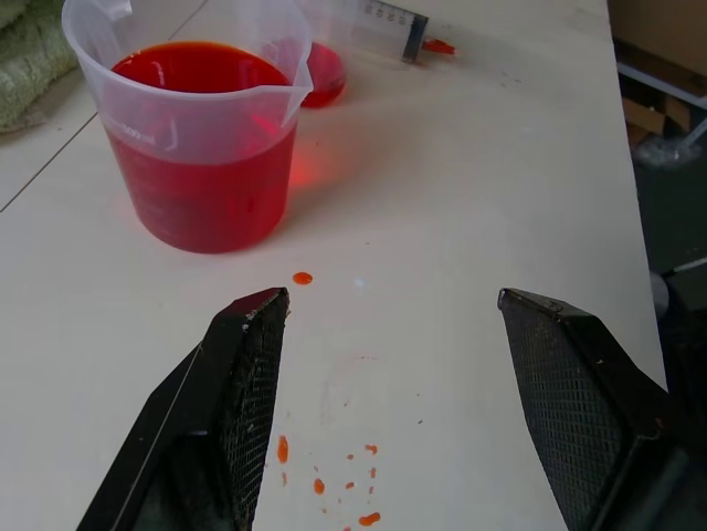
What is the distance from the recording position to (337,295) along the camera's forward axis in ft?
0.79

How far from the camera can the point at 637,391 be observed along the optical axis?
0.207 feet

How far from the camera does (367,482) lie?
0.633ft

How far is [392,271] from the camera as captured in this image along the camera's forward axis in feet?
0.84

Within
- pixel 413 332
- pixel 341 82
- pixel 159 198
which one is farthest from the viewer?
pixel 341 82

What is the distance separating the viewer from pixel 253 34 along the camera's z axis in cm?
21.7

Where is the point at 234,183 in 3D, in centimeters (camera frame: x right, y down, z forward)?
(-5.3, -4.0, 19.8)

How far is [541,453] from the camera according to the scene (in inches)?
3.28

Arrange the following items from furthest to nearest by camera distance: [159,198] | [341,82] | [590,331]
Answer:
[341,82]
[159,198]
[590,331]

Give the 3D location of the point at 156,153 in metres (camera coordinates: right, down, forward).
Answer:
(-0.080, -0.048, 0.177)

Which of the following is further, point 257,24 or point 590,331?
point 257,24

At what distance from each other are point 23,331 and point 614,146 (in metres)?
0.44

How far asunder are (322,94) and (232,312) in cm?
26.5

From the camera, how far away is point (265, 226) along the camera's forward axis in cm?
24.2

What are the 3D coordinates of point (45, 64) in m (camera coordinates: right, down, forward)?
(-0.188, -0.127, 0.265)

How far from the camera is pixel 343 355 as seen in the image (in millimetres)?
222

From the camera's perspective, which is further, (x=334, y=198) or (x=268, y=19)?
(x=334, y=198)

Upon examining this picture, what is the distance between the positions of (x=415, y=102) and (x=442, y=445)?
258mm

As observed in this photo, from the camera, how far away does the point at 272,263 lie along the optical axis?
24.3 cm

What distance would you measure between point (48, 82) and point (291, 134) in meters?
0.18

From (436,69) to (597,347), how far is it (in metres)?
0.36

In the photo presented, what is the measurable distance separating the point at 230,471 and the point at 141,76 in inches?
8.09

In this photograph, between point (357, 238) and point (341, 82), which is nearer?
point (357, 238)
